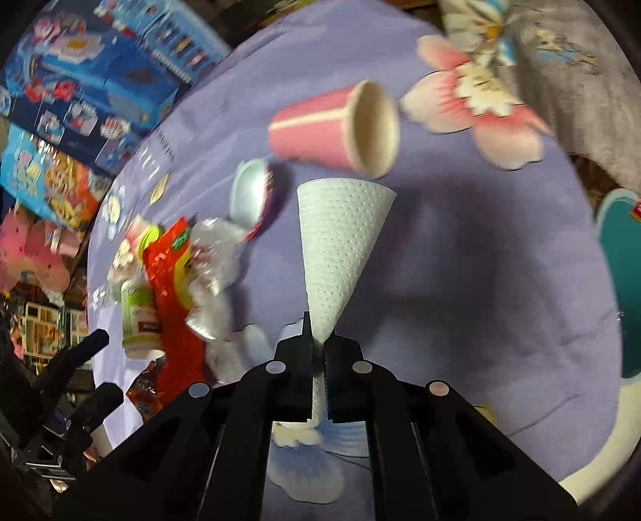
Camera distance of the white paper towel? 9.7 cm
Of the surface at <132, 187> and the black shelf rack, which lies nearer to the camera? I'd need a view that shows the black shelf rack, and this one doesn't.
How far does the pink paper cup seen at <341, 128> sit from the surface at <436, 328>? 13.4 cm
